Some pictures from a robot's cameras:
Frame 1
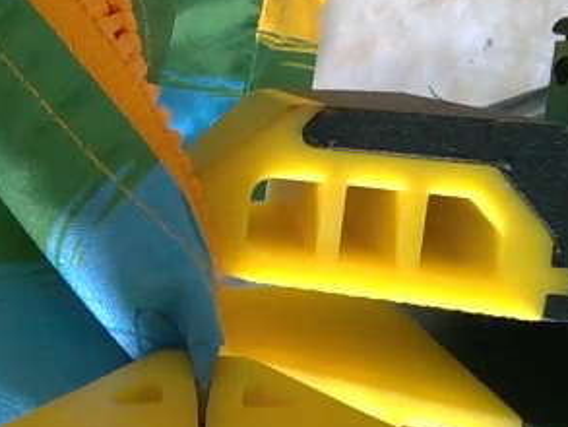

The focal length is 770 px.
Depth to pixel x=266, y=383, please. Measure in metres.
0.086 m
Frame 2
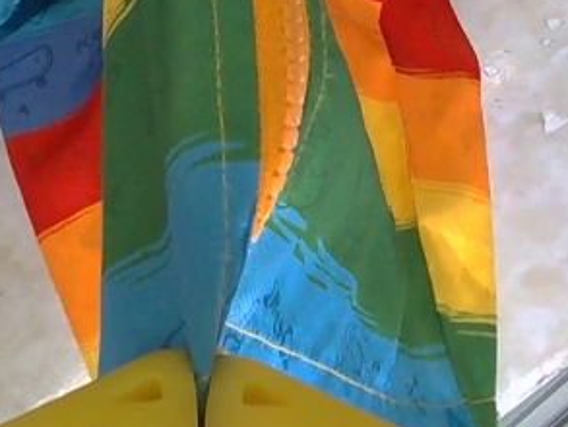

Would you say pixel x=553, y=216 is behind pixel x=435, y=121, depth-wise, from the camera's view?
yes
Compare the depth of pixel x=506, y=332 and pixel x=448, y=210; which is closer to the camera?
pixel x=448, y=210
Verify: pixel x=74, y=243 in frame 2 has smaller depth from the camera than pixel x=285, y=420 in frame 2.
no
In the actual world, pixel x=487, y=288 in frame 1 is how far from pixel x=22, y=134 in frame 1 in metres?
0.064 m
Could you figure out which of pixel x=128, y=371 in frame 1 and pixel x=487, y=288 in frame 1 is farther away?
pixel x=487, y=288 in frame 1
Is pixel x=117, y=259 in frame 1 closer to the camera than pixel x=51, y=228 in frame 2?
yes
